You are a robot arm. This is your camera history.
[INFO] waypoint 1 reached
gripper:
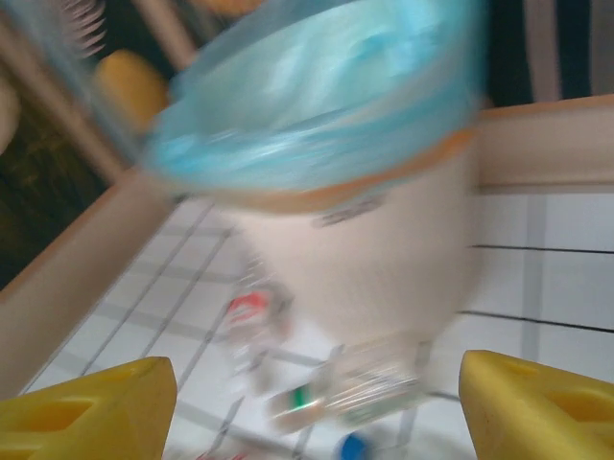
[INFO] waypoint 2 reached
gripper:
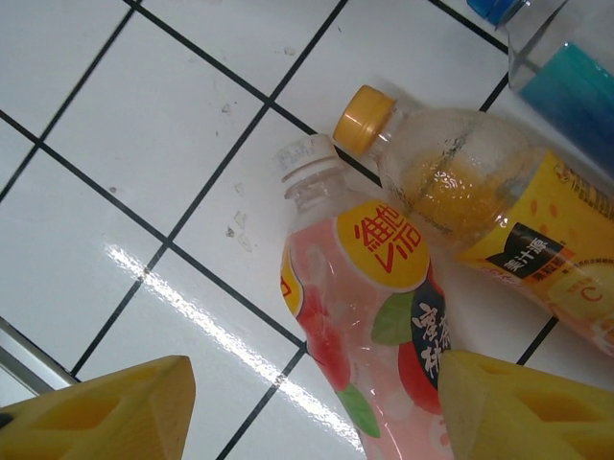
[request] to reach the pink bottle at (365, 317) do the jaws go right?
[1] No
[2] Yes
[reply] [2] Yes
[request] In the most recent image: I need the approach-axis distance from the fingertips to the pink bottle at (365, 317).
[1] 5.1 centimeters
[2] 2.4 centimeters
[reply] [1] 5.1 centimeters
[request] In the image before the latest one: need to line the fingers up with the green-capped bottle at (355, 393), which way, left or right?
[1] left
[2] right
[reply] [2] right
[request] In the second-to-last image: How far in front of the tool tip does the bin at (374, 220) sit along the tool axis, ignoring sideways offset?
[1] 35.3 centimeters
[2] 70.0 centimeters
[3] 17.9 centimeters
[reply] [3] 17.9 centimeters
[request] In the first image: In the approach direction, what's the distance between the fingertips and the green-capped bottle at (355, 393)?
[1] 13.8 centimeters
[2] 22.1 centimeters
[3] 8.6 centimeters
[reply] [2] 22.1 centimeters
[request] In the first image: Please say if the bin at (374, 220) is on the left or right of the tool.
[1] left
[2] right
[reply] [2] right
